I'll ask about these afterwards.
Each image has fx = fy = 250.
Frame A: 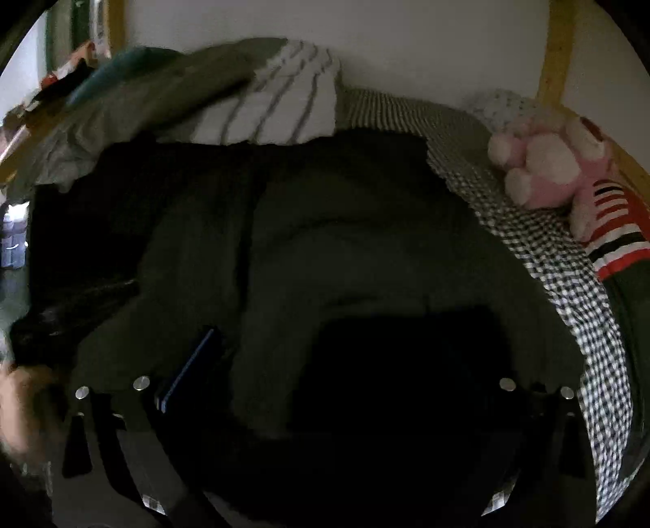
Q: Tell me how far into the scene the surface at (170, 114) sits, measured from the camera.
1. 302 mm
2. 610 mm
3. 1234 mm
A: 1
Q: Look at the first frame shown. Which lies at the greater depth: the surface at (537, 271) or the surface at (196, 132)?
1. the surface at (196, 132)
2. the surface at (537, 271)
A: 1
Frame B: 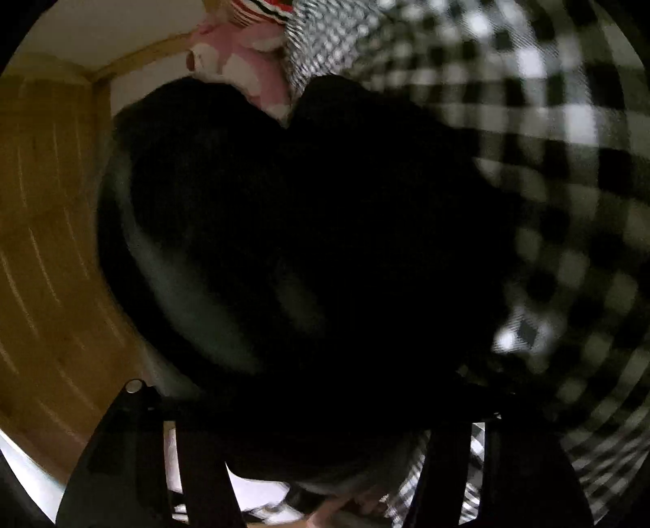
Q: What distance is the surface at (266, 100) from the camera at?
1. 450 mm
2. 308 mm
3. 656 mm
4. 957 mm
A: 1
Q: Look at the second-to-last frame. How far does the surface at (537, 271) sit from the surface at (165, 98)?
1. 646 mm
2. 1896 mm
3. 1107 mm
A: 1
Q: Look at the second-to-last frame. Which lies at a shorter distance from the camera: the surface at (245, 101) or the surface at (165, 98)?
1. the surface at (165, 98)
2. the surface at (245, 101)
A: 1
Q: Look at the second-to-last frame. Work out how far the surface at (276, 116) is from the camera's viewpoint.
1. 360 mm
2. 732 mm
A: 1
